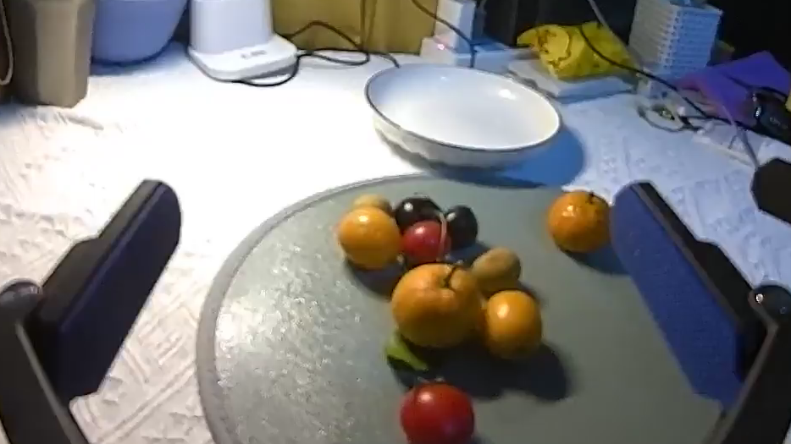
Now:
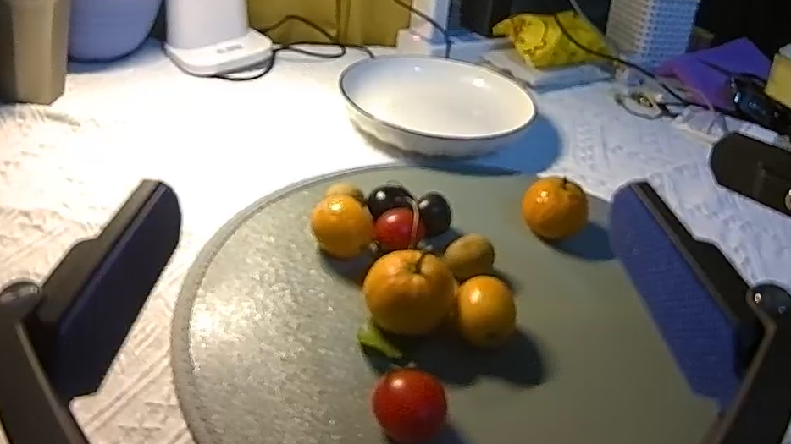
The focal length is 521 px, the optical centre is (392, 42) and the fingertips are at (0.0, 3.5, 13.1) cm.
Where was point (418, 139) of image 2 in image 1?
[444, 149]
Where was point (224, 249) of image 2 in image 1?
[250, 259]
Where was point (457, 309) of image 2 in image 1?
[484, 323]
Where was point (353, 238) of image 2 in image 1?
[381, 251]
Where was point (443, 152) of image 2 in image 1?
[469, 163]
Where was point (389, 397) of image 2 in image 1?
[416, 411]
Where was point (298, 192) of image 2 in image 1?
[324, 202]
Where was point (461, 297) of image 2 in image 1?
[489, 311]
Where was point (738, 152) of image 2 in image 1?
[778, 179]
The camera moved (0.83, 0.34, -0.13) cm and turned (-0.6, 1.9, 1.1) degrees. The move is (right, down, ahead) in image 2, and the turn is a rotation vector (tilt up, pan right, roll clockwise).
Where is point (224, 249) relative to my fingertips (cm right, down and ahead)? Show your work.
Match in image 1: (250, 259)
Lens distortion: too large to triangulate
Depth ≈ 26.7 cm
Right of the camera ≈ -9.5 cm
Down from the camera ≈ 11.8 cm
Offset = (right, down, depth) − fingertips = (-9.5, 11.8, 26.7) − (0.0, 3.5, 13.1) = (-9.5, 8.3, 13.6) cm
Between the fingers? no
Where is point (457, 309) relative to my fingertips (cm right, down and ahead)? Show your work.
Match in image 1: (484, 323)
Lens distortion: too large to triangulate
Depth ≈ 22.3 cm
Right of the camera ≈ 3.1 cm
Down from the camera ≈ 12.8 cm
Offset = (right, down, depth) − fingertips = (3.1, 12.8, 22.3) − (0.0, 3.5, 13.1) = (3.1, 9.3, 9.2) cm
Between the fingers? no
